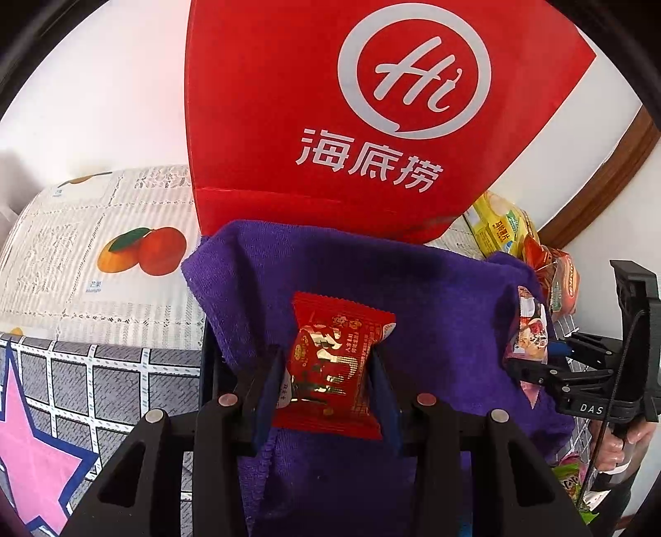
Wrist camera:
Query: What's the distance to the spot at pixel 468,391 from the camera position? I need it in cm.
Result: about 17.2 centimeters
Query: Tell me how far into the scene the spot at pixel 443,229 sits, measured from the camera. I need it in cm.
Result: about 22.2 centimeters
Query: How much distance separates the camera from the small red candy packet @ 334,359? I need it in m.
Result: about 0.106 meters
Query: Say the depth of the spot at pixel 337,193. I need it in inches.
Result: about 6.4 inches
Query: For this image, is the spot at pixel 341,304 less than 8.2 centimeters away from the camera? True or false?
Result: false
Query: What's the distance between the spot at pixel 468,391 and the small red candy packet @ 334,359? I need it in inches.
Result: about 5.6 inches
